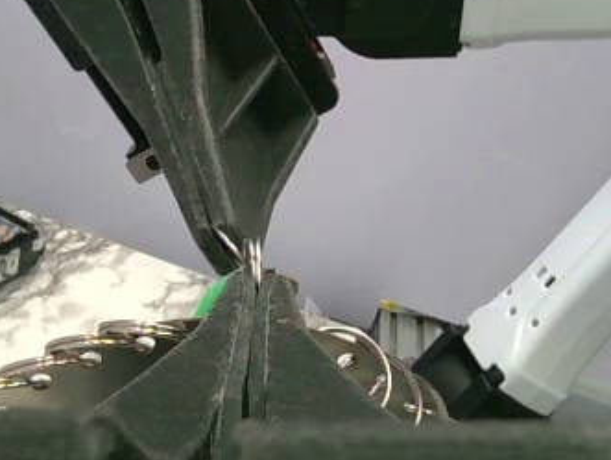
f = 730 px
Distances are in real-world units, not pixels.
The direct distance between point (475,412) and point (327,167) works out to 14.1 inches.
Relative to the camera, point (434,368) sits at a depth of 19.0 inches.
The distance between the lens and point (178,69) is 7.3 inches.
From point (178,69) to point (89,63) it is 2.0 inches.
